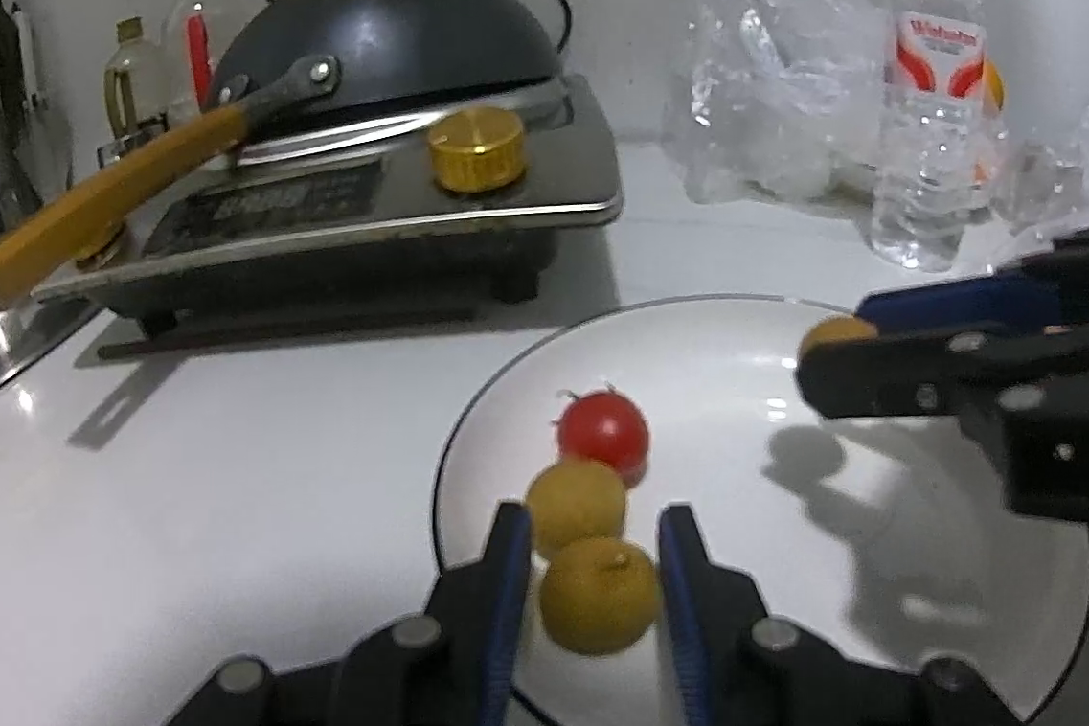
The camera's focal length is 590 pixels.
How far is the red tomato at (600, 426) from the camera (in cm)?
16.2
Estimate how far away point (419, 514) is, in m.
0.172
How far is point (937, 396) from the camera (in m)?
0.101
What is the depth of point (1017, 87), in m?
0.546
